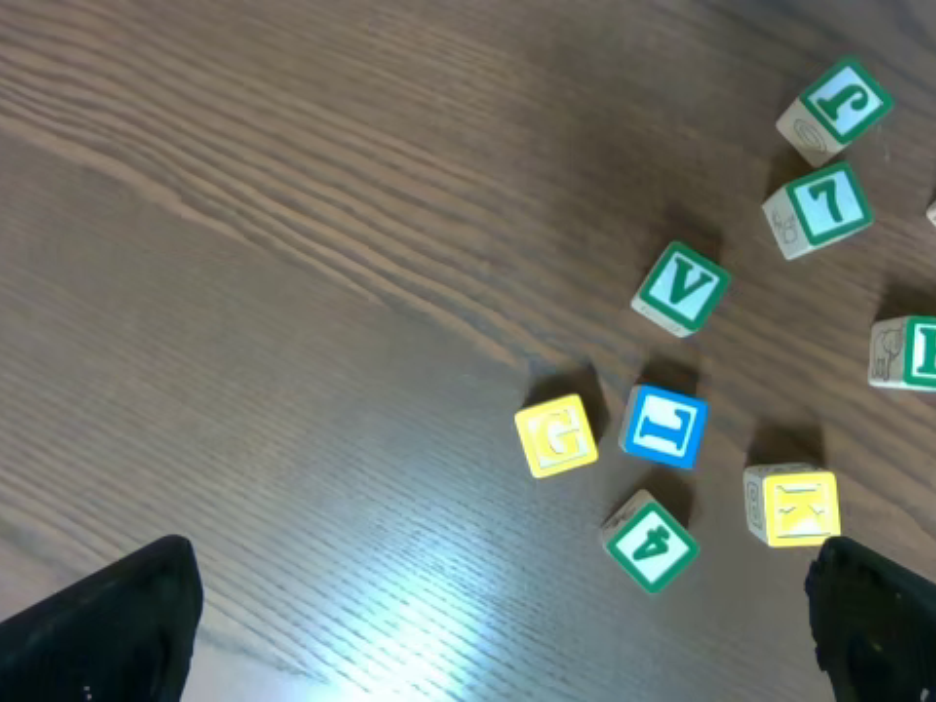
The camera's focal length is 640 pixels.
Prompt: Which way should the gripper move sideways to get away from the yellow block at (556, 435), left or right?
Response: left

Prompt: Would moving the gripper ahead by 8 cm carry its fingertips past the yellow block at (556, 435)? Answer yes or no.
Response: no

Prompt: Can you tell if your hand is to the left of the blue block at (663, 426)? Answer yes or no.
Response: yes

